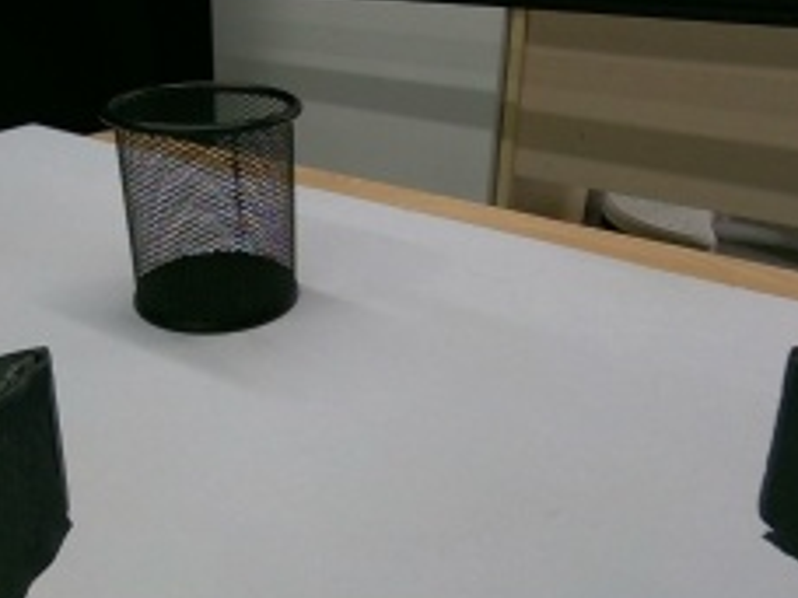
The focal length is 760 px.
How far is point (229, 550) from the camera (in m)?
0.23
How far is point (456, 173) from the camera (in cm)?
161.8
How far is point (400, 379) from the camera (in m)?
0.32
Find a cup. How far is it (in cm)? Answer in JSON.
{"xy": [204, 134], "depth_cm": 31.0}
